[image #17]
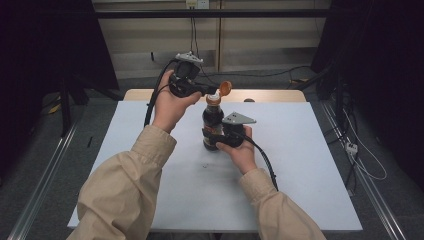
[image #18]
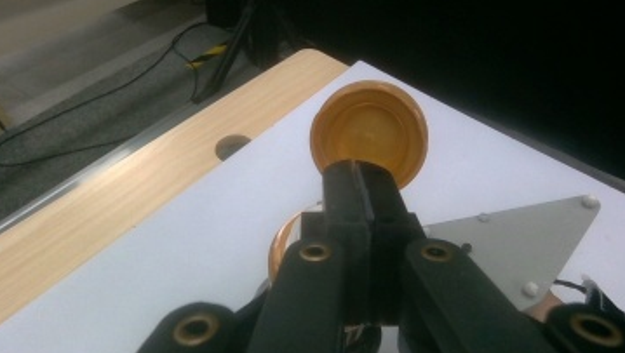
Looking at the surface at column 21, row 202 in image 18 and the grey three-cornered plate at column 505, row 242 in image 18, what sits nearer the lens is the grey three-cornered plate at column 505, row 242 in image 18.
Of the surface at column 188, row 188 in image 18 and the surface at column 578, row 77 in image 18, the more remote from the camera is the surface at column 578, row 77 in image 18.
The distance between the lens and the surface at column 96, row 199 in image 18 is 0.422 meters.
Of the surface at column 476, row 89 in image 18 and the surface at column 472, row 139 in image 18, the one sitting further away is the surface at column 476, row 89 in image 18.
